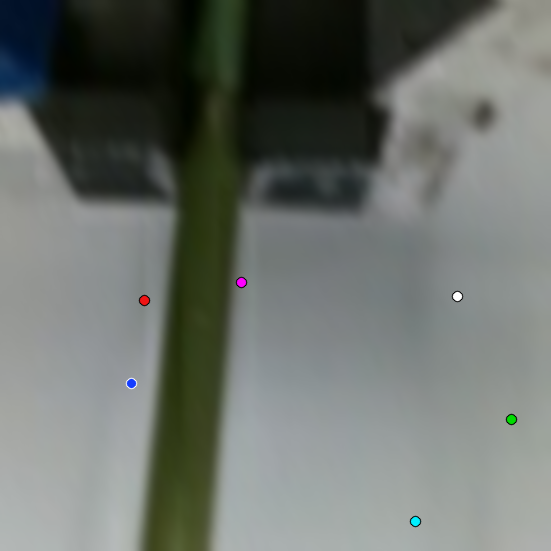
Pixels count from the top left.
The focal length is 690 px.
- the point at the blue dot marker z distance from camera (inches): 8.4
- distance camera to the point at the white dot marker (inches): 8.5
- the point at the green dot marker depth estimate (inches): 8.1
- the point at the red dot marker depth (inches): 8.7
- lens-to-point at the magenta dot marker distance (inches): 8.7
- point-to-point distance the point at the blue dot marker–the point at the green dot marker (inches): 4.5
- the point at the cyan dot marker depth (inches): 7.9
